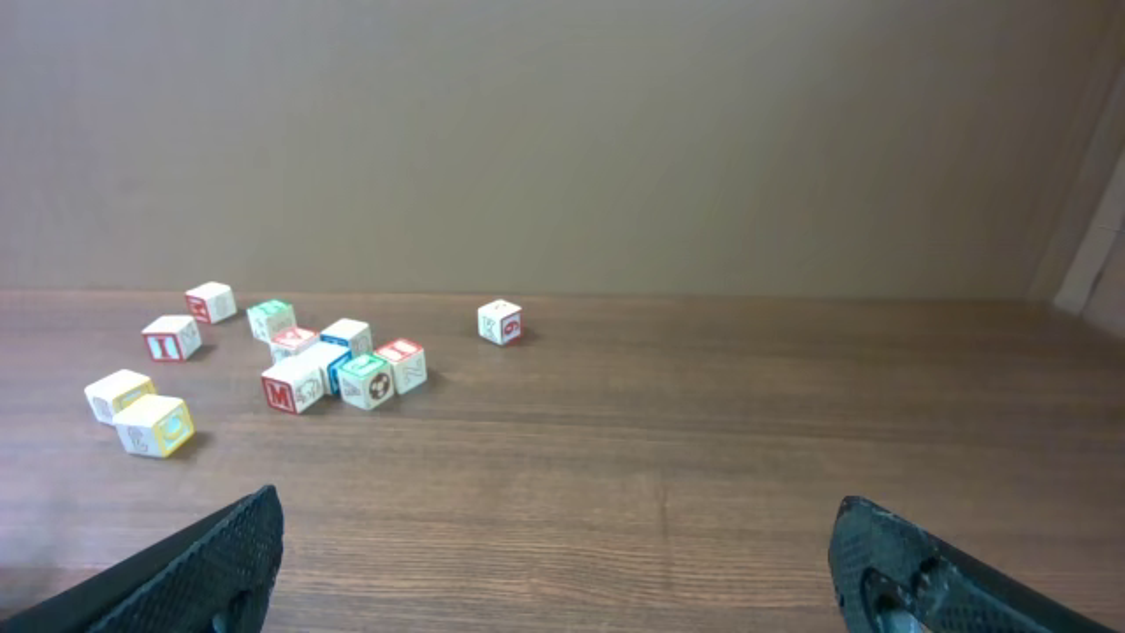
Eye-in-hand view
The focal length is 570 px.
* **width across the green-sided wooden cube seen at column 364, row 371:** 0.039 m
